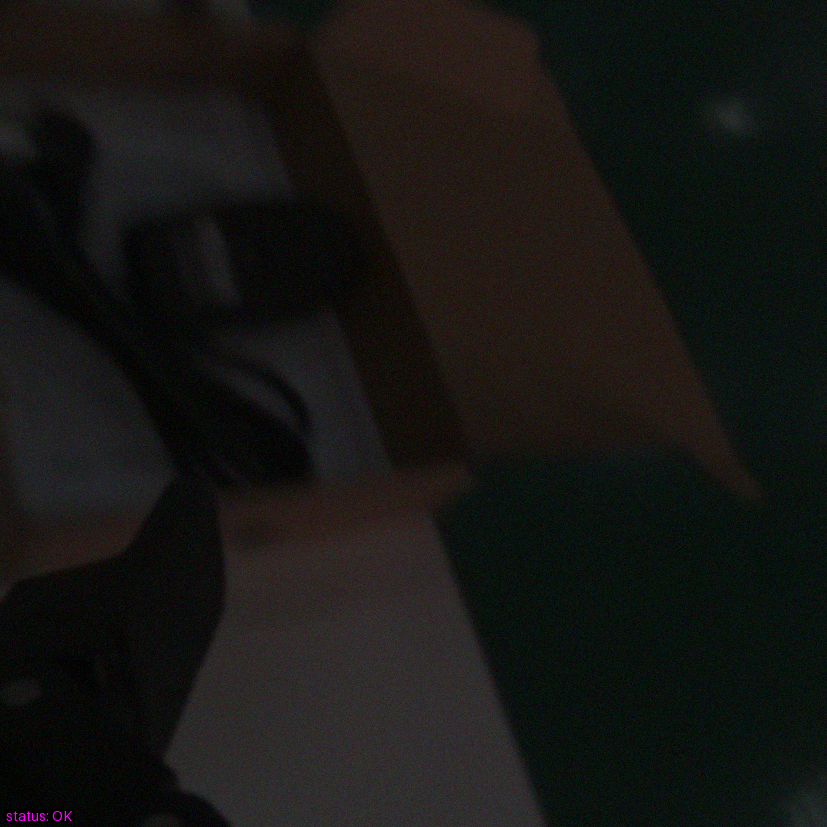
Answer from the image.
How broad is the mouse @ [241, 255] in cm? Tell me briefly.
5.1 cm, roughly.

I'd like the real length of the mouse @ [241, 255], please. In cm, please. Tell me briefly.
Maybe 9.6 cm.

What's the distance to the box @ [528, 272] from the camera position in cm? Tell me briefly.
Somewhere near 50.2 cm.

